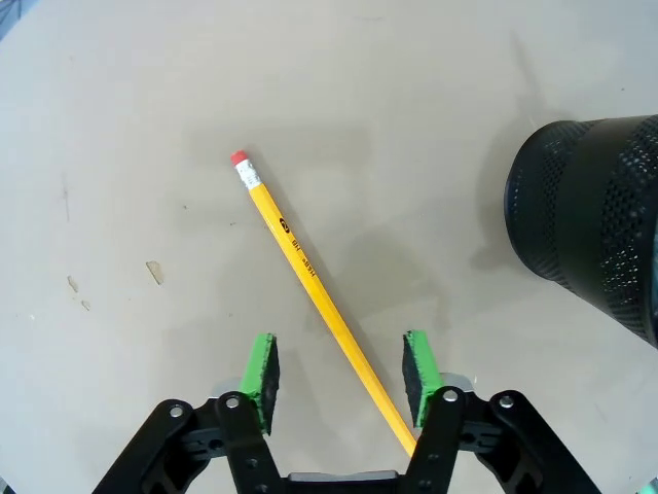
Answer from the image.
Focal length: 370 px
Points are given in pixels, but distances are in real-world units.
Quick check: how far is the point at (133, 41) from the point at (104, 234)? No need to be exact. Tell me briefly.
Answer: Around 10 centimetres, point to point.
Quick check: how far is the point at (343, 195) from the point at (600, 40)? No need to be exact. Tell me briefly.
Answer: Around 17 centimetres, point to point.
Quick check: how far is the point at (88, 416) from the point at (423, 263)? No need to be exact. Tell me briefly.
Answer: Around 23 centimetres, point to point.
